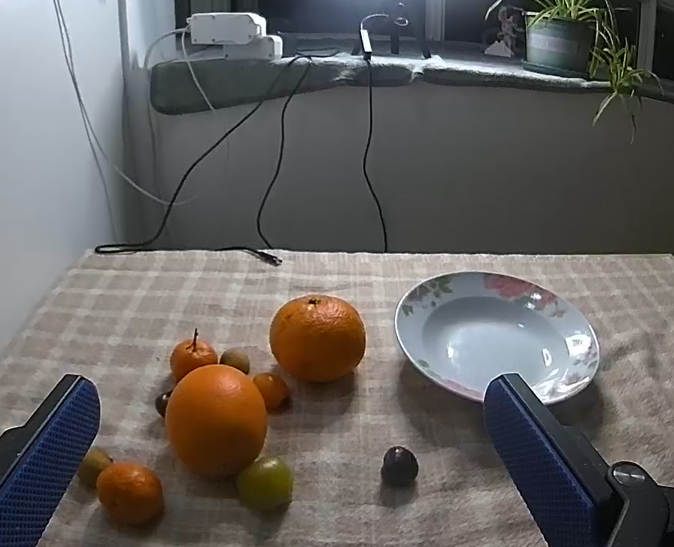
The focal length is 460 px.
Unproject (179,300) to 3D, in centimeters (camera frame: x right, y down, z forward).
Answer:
(-15.5, 2.8, 44.0)

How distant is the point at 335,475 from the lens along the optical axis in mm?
277

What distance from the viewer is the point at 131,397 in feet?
1.062

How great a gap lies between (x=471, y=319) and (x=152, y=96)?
58.6cm

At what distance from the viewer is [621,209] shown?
0.826 m

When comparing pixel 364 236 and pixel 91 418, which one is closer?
pixel 91 418

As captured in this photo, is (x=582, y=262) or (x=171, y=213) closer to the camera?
(x=582, y=262)

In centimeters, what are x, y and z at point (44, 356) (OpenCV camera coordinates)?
(-25.8, 7.9, 34.9)

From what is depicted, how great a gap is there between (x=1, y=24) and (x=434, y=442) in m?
0.534

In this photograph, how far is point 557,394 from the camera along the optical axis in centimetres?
30.8

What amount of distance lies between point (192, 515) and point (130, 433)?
0.276 ft

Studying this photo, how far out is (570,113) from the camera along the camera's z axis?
0.721 metres

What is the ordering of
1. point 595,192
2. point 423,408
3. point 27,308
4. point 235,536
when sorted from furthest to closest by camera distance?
point 595,192, point 27,308, point 423,408, point 235,536

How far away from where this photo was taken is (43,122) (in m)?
0.427

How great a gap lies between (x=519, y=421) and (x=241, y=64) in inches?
27.15

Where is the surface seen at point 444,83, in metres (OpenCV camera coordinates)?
(0.178, -0.302, 0.689)

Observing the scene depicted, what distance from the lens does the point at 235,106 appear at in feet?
2.245

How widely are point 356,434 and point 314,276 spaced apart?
21.6cm

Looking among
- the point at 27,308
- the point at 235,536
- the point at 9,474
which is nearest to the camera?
the point at 9,474

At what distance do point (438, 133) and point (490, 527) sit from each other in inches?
24.65

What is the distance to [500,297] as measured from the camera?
42.8 centimetres

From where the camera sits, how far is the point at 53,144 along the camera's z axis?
457mm
